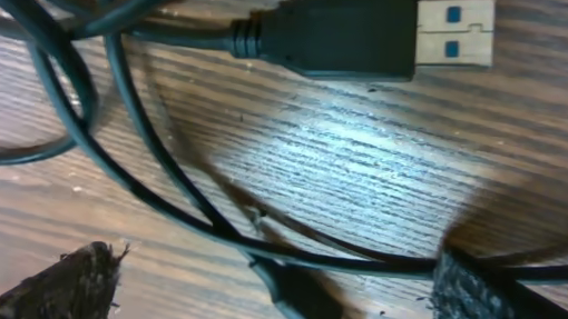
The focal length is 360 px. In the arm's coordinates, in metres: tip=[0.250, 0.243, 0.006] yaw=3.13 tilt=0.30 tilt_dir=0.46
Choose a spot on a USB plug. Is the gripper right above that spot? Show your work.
USB plug: pixel (374, 32)
Spot straight below the gripper: (294, 221)
Offset right in the picture ≈ 0.015 m
Offset up in the picture ≈ 0.060 m
Picture right, in the arm's axes = (cos(yaw), sin(yaw)) = (cos(3.13), sin(3.13)) = (-1.000, 0.012)
Picture up, in the arm's axes = (-sin(yaw), cos(yaw)) = (-0.012, -1.000)
Move = offset right × picture right + offset up × picture up = 0.015 × (-1.000, 0.012) + 0.060 × (-0.012, -1.000) = (-0.016, -0.060) m
Goal = tip + move = (0.250, 0.243) + (-0.016, -0.060) = (0.234, 0.183) m
Distance to move = √((-0.016)² + (-0.060)²) = 0.062 m
Lined up (within 0.02 m)? 0.062 ≥ 0.02, so no
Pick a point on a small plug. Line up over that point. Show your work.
Small plug: pixel (301, 299)
Spot straight below the gripper: (294, 221)
Offset right in the picture ≈ 0.004 m
Offset up in the picture ≈ -0.026 m
Picture right, in the arm's axes = (cos(yaw), sin(yaw)) = (cos(3.13), sin(3.13)) = (-1.000, 0.012)
Picture up, in the arm's axes = (-sin(yaw), cos(yaw)) = (-0.012, -1.000)
Move = offset right × picture right + offset up × picture up = 0.004 × (-1.000, 0.012) + (-0.026) × (-0.012, -1.000) = (-0.004, 0.026) m
Goal = tip + move = (0.250, 0.243) + (-0.004, 0.026) = (0.246, 0.269) m
Distance to move = √((-0.004)² + 0.026²) = 0.026 m
Lined up before the move (within 0.02 m)? 0.026 ≥ 0.02, so no
